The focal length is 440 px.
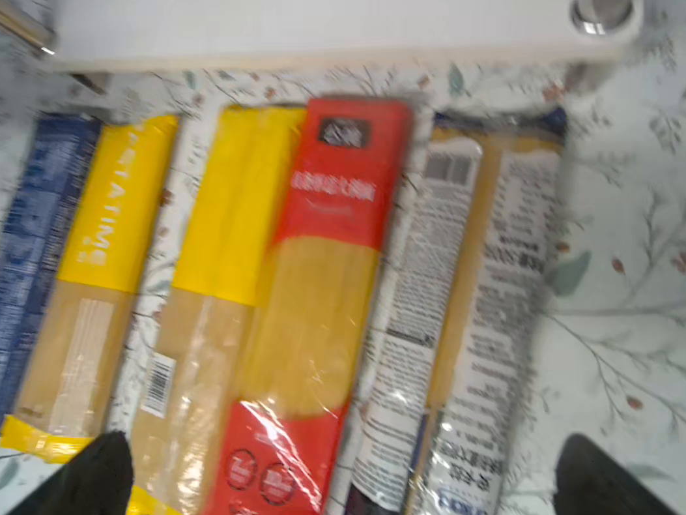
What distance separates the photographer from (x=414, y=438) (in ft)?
0.856

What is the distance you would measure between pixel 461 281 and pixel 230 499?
0.186 meters

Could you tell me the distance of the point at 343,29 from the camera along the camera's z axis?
285 mm

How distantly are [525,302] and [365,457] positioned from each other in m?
0.126

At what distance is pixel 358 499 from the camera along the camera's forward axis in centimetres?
26.8

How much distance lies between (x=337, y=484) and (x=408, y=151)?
0.716 ft

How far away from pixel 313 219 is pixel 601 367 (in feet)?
0.639

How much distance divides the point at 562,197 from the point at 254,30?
0.797ft

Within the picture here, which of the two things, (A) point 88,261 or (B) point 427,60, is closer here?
(B) point 427,60

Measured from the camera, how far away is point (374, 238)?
0.294 metres

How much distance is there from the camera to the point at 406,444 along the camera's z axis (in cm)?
26.2

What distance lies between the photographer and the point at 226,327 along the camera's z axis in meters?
0.316

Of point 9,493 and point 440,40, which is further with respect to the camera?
point 9,493

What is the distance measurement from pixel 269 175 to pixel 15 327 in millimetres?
254

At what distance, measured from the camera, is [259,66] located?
1.038 feet

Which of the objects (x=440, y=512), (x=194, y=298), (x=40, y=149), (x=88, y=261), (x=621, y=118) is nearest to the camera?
(x=440, y=512)

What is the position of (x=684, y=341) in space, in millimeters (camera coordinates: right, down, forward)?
(189, 42, 248)

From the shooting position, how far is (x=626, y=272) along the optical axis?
26.3cm

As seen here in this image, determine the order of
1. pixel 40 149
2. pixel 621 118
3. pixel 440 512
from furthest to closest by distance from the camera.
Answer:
pixel 40 149 > pixel 621 118 > pixel 440 512

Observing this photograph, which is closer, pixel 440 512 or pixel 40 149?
pixel 440 512

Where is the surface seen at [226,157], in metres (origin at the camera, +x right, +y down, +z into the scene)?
(-0.093, -0.076, 0.343)

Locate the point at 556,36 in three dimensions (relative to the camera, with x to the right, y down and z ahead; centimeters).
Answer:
(12.0, -11.7, 23.5)

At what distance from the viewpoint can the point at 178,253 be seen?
375 mm
